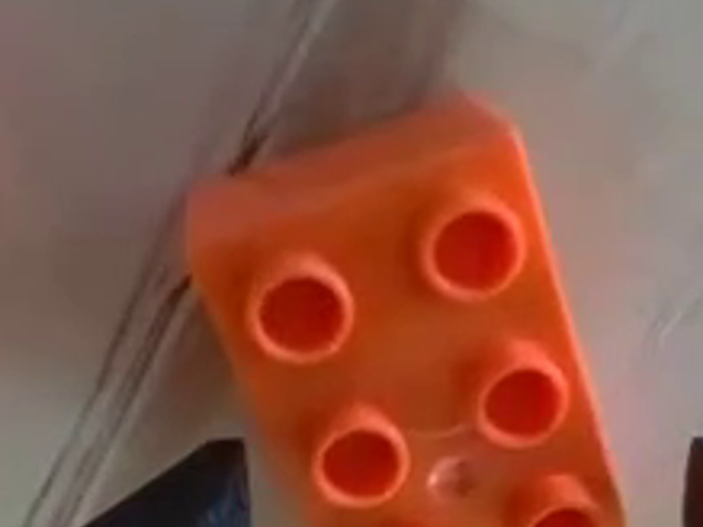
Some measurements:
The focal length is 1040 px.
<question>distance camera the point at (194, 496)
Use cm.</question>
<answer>9.0</answer>
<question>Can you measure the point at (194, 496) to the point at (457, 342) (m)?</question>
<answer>0.027</answer>
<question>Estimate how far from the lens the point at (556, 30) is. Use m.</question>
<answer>0.111</answer>
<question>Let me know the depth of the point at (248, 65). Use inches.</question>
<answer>4.2</answer>
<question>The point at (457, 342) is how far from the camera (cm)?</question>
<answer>9.6</answer>
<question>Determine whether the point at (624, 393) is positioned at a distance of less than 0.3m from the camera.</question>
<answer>yes</answer>
